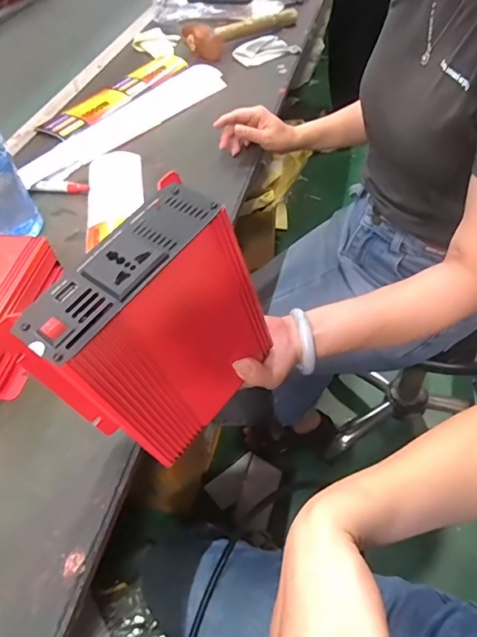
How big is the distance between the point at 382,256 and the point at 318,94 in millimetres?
1828

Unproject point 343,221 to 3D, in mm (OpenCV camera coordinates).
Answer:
(184, -171, 818)

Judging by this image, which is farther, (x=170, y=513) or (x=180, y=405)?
(x=170, y=513)

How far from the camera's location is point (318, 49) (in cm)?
218.2

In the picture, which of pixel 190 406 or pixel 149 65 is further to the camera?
pixel 149 65

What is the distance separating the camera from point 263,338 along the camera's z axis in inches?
16.27

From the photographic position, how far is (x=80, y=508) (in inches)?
15.46

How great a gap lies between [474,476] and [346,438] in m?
0.828

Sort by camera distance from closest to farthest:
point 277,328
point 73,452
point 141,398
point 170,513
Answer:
point 141,398, point 73,452, point 277,328, point 170,513

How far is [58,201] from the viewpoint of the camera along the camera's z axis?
65.8 centimetres

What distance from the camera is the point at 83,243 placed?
596 millimetres

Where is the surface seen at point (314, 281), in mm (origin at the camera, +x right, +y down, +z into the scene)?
(129, -63, 795)

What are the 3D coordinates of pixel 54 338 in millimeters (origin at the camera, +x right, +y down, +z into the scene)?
(-105, 11, 268)

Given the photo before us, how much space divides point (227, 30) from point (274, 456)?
0.944 m

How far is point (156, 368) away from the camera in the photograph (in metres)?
0.315

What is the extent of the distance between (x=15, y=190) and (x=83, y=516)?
1.300 feet

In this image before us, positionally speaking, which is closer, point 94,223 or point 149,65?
point 94,223

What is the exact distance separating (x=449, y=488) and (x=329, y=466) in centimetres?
82.4

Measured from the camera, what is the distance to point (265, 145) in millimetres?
684

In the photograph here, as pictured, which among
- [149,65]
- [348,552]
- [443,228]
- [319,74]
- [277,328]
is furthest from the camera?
[319,74]

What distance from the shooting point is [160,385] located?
0.330 meters

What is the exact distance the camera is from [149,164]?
70.1 centimetres

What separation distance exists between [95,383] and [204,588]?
38.7cm
